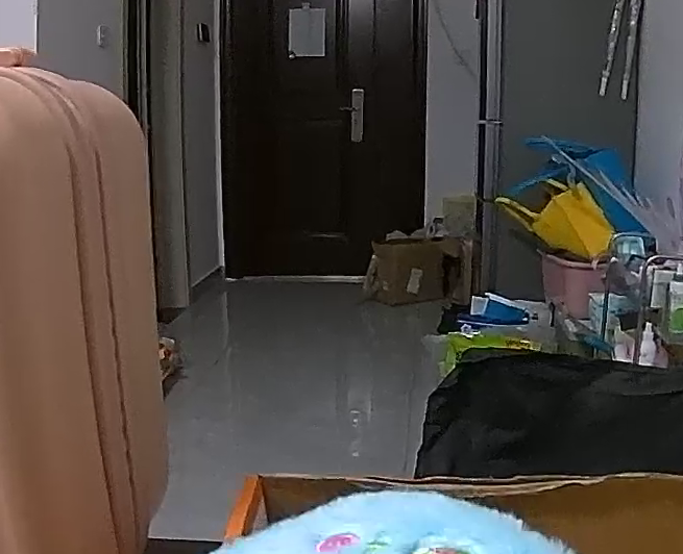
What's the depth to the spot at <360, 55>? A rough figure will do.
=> 4.4 metres.
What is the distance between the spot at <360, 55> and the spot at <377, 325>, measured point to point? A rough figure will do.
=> 1.7 metres.
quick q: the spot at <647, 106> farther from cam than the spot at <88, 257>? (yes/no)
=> Yes.
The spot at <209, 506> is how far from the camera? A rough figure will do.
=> 2.0 metres.
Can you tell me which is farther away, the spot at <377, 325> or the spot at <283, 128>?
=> The spot at <283, 128>.
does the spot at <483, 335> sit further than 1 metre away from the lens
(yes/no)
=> Yes.
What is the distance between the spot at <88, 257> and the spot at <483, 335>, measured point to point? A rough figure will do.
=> 2.3 metres.
